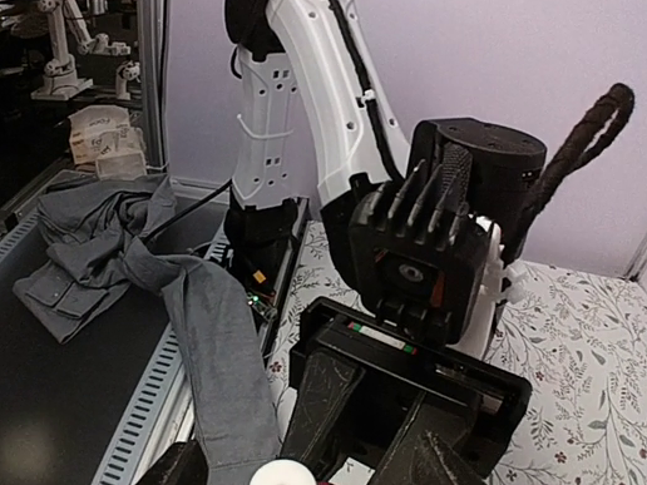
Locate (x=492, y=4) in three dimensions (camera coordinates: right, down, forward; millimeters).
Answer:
(261, -360, 548)

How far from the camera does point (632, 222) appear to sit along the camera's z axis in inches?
28.35

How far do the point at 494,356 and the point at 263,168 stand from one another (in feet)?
1.305

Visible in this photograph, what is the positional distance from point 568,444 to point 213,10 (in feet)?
2.664

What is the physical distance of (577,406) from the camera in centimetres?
48.9

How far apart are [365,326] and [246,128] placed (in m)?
0.324

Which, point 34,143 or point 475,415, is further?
point 34,143

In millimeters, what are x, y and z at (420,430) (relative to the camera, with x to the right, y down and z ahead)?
(33, 62, 130)

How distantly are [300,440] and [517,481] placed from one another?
412 millimetres

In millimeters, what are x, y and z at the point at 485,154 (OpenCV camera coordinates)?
(73, -39, 180)

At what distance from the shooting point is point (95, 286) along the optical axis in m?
0.529

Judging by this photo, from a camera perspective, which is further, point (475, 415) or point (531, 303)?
point (531, 303)

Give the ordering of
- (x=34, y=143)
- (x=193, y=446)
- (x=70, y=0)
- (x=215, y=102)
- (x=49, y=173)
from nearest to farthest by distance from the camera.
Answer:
(x=193, y=446) → (x=215, y=102) → (x=49, y=173) → (x=70, y=0) → (x=34, y=143)

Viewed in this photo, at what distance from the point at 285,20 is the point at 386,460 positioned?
0.303 meters

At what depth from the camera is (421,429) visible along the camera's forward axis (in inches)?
5.13

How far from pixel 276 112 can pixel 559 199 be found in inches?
22.98

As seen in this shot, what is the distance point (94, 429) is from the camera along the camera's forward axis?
15.39 inches

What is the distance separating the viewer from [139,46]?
624 mm

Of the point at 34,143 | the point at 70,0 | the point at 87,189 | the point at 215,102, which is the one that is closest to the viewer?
the point at 87,189

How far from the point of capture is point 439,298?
11.2 cm

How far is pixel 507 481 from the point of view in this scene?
403mm

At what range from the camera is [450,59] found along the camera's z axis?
2.011ft

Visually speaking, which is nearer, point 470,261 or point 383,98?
point 470,261
